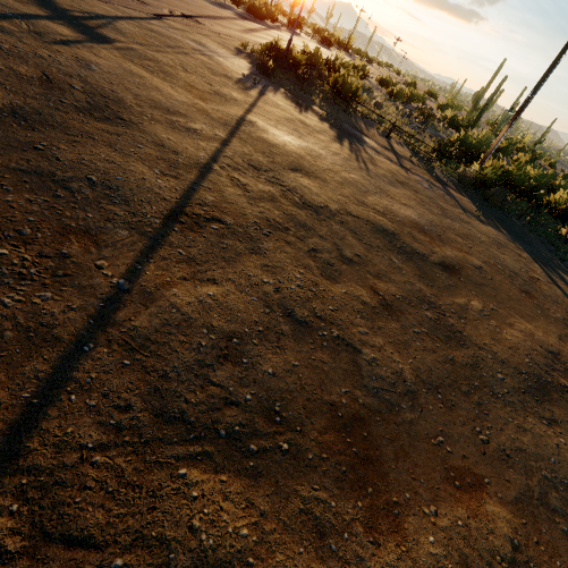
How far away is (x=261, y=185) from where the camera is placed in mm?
7369

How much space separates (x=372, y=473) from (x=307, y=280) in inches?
111

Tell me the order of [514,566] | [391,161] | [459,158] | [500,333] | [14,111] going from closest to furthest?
1. [514,566]
2. [14,111]
3. [500,333]
4. [391,161]
5. [459,158]

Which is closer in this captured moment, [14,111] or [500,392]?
[500,392]

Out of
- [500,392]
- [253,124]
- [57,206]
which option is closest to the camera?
[57,206]

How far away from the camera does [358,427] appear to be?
3.82 metres

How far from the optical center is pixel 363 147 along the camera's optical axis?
1392cm

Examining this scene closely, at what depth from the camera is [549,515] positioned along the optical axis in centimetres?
392

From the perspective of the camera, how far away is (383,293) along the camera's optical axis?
615cm

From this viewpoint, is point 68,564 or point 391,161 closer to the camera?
point 68,564

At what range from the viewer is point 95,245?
432 cm

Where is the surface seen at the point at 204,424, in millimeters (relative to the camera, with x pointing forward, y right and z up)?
(3172, -690, -1236)

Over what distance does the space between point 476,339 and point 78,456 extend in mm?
6057

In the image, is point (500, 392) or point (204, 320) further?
point (500, 392)

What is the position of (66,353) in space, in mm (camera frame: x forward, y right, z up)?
(3192, -1875, -601)

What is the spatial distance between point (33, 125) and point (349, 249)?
17.7 ft

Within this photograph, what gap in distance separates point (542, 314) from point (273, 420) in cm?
816

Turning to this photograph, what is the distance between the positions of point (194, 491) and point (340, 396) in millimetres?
1892

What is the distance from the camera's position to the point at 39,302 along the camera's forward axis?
3.47 m

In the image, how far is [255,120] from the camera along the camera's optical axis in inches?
401

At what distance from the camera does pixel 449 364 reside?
5.37 meters

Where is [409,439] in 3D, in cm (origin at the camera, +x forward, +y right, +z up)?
(398, 142, -175)

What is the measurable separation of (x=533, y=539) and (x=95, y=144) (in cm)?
779
